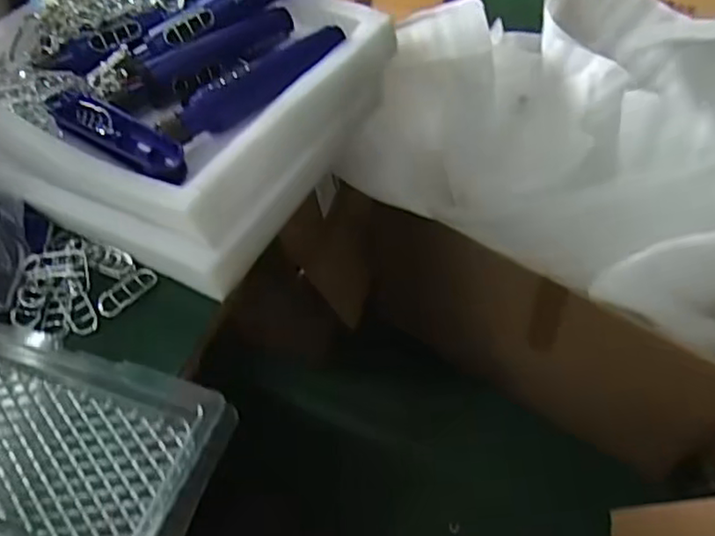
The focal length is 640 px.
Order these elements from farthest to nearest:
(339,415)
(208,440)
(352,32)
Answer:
(339,415) → (352,32) → (208,440)

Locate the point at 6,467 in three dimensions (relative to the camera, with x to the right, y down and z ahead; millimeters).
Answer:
(-248, 141, 449)

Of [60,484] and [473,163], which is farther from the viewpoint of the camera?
[473,163]

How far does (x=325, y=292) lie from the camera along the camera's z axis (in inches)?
45.09

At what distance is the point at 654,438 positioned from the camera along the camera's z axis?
1043 millimetres

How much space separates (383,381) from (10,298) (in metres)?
0.797

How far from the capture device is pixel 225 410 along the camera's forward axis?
0.431 metres

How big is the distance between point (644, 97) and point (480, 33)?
1.053 feet

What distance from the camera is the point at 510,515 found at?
1136 millimetres

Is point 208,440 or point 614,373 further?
point 614,373

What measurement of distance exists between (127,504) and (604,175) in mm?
889

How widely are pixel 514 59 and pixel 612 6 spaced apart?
0.235 m

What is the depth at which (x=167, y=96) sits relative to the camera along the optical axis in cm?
59.7

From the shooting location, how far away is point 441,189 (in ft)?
3.507

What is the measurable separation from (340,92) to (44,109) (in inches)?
10.76

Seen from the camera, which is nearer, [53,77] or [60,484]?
[60,484]

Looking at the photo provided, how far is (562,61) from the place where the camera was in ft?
3.877

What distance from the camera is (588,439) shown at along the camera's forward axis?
3.636 feet

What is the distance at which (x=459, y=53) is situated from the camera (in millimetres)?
894

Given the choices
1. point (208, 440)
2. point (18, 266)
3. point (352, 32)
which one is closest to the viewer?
point (208, 440)

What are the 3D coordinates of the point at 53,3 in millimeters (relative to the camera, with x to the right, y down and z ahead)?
(-309, -270, 647)

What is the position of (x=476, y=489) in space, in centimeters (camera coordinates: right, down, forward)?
(21.8, 40.7, 116.7)

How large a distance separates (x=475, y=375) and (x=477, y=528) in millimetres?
272
